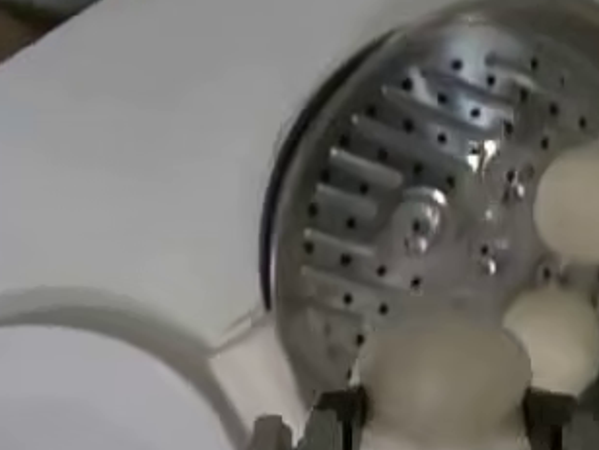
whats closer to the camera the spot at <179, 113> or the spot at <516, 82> the spot at <516, 82>
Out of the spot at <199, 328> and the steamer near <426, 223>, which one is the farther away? the spot at <199, 328>
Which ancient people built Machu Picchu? The Inca built Machu Picchu in the 15th century.
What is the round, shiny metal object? A steamer tray
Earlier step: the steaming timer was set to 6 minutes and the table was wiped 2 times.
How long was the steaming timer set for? 6 minutes
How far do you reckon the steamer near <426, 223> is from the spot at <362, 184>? 5 centimetres
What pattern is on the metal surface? It has small round holes and raised ridges.
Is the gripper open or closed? Partly open, around a pale bun
